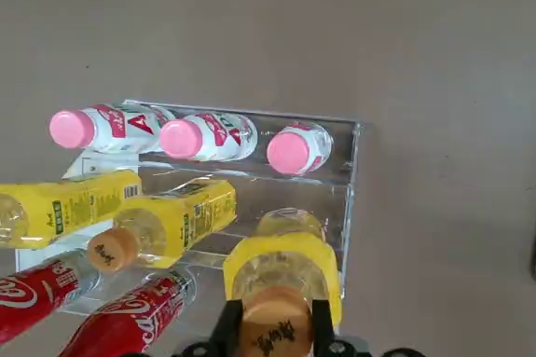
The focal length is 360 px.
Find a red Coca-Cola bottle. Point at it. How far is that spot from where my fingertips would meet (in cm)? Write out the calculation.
Where the fingertips would meet: at (279, 315), depth: about 15.6 cm
Red Coca-Cola bottle: at (34, 292), depth: about 30.3 cm
Ahead = object depth - fingertip depth = 30.3 - 15.6 = 14.7 cm
Right of the fingertips: about -21.6 cm
Down from the fingertips: about 3.3 cm
Distance = sqrt(ahead^2 + right^2 + down^2) = sqrt(14.7^2 + (-21.6)^2 + 3.3^2) = 26.3 cm
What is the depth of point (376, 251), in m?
0.545
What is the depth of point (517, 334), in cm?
53.4
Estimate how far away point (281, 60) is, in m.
0.526
